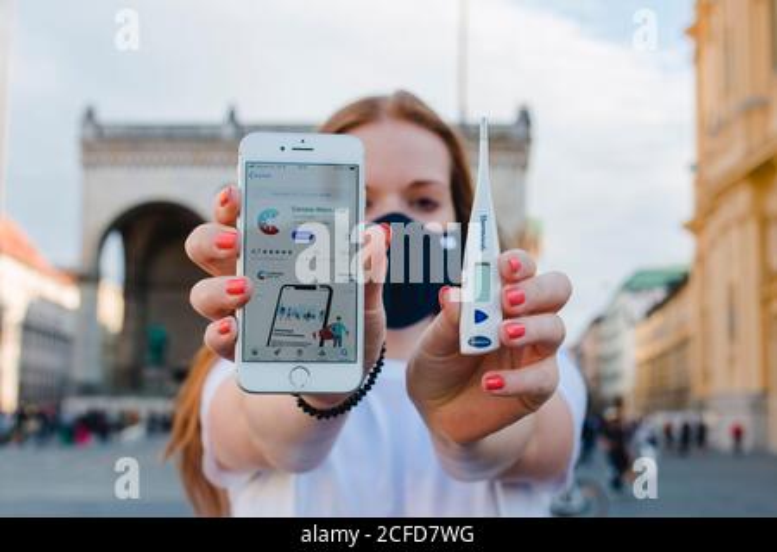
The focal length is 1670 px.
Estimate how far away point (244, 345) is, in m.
0.98
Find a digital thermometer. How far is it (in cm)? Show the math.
Pixel: (480, 268)
Edge pixels: (479, 354), (484, 118)
Apparent span = sqrt((484 - 479)^2 + (354 - 118)^2) = 236 px
True span: about 13.1 cm
Depth = focal length * true span / apparent span = 1670 * 13.1 / 236 = 92.7 cm
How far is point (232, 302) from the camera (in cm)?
94.9
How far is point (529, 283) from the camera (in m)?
0.94
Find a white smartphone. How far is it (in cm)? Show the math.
Pixel: (301, 264)
Edge pixels: (301, 137), (301, 392)
Apparent span = 392 - 137 = 255 px
True span: about 15.0 cm
Depth = focal length * true span / apparent span = 1670 * 15.0 / 255 = 98.2 cm
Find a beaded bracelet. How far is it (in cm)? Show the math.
Pixel: (347, 401)
Edge pixels: (309, 414), (384, 359)
Apparent span = sqrt((384 - 309)^2 + (414 - 359)^2) = 93 px
True span: about 5.7 cm
Depth = focal length * true span / apparent span = 1670 * 5.7 / 93 = 102.4 cm
